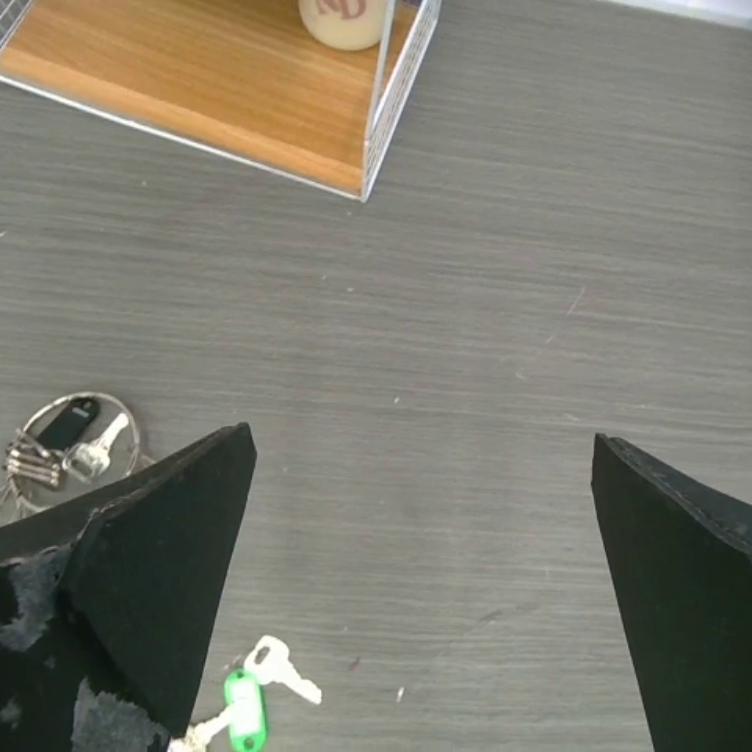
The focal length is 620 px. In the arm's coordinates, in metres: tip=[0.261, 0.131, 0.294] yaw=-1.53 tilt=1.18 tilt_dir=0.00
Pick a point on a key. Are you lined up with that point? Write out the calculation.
Key: pixel (88, 458)
Spot straight below the gripper: (378, 525)
Error right in the image ~ -0.190 m
Error up in the image ~ 0.038 m
Image right, in the arm's axes = (cos(yaw), sin(yaw)) = (cos(-1.53), sin(-1.53)) = (0.041, -0.999)
Image up, in the arm's axes = (-sin(yaw), cos(yaw)) = (0.999, 0.041)
Move = error right * image right + error up * image up = -0.190 * (0.041, -0.999) + 0.038 * (0.999, 0.041) = (0.030, 0.191) m
New position = tip + move = (0.261, 0.131) + (0.030, 0.191) = (0.291, 0.322) m
Distance to move = sqrt(0.030**2 + 0.191**2) = 0.193 m
Lined up (within 0.02 m)? 0.193 >= 0.02, so no
